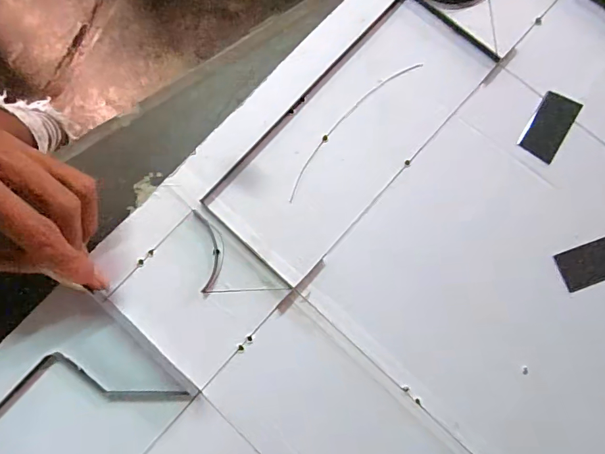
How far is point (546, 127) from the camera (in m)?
0.255
